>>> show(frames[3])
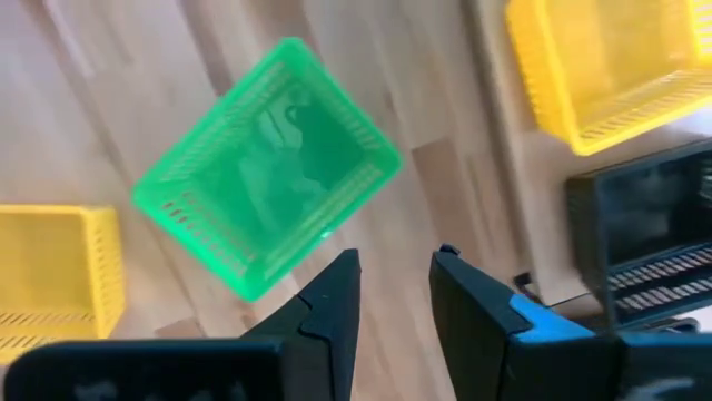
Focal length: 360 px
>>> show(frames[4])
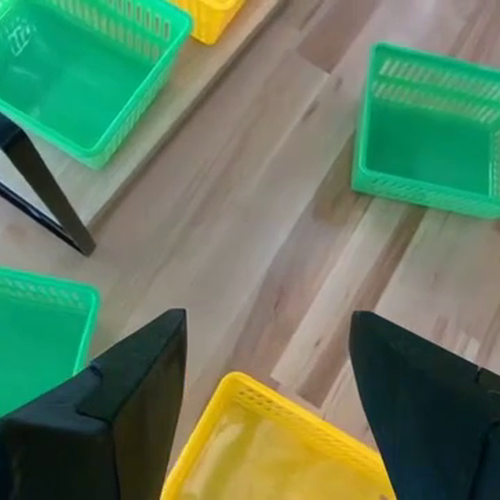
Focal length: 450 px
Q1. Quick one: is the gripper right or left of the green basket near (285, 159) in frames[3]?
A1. right

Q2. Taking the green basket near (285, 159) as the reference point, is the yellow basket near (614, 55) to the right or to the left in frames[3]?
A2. right

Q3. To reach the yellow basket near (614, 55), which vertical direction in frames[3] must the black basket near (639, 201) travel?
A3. up

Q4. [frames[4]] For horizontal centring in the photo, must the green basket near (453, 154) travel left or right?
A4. left

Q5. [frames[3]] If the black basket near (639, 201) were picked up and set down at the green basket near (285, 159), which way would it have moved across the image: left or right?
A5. left

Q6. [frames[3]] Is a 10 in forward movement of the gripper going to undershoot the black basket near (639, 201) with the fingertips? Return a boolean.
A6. false

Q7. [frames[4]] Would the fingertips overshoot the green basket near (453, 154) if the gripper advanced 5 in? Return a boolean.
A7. false

